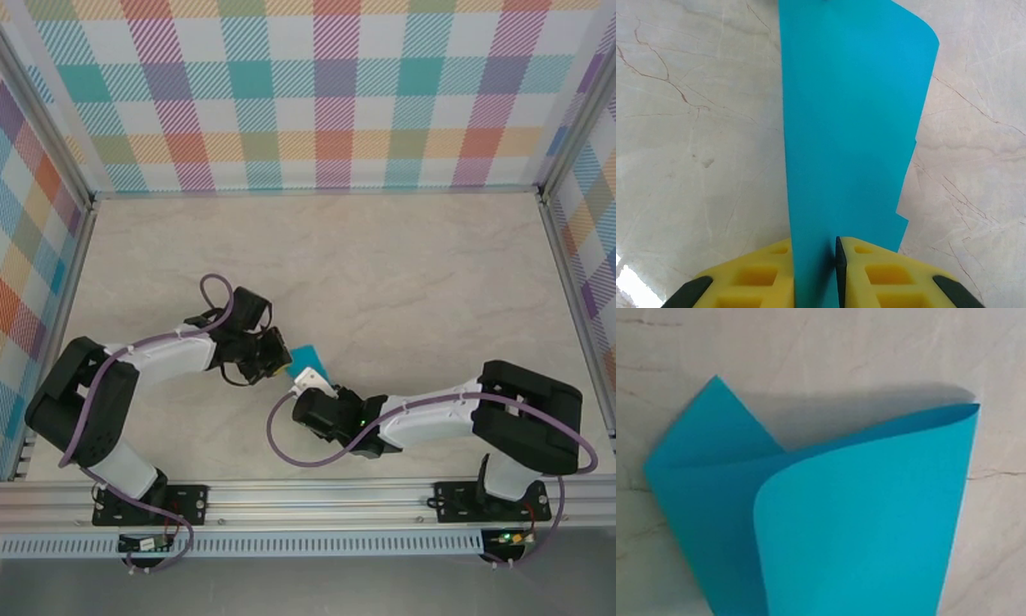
- How far do you reckon the point at (711, 369) is from the point at (983, 337), in cm?
- 6 cm
- Along the viewing direction, how far away is the point at (769, 559), in cm?
- 11 cm
- From the camera, how far is the point at (812, 418), in cm?
- 11 cm
- Tell me the depth offset from the point at (663, 531) to the point at (983, 337). [cm]
- 3 cm
- Could you estimate how far the point at (711, 369) is from the camera, in cm?
- 9 cm
